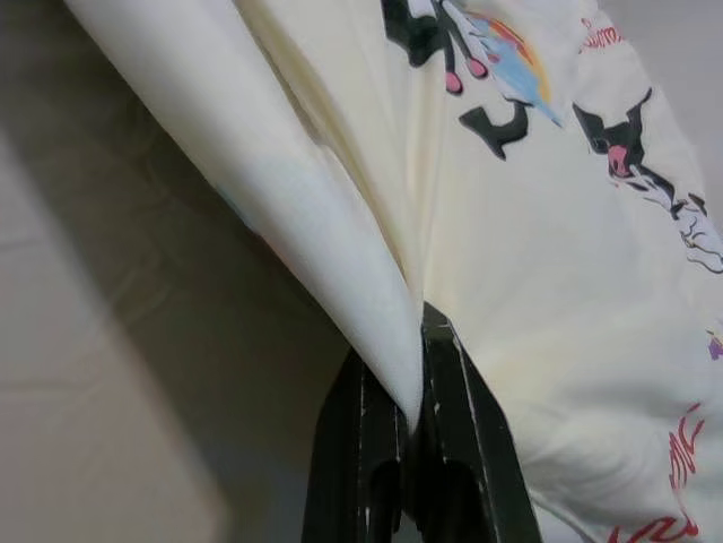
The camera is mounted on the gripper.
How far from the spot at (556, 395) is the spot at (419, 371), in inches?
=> approx. 2.2 in
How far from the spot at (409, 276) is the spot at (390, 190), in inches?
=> approx. 0.7 in
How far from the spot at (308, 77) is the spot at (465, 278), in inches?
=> approx. 2.4 in
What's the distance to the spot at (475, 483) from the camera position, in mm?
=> approx. 63 mm
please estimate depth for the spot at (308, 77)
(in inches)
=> approx. 3.2 in
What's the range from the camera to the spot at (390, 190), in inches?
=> approx. 3.4 in
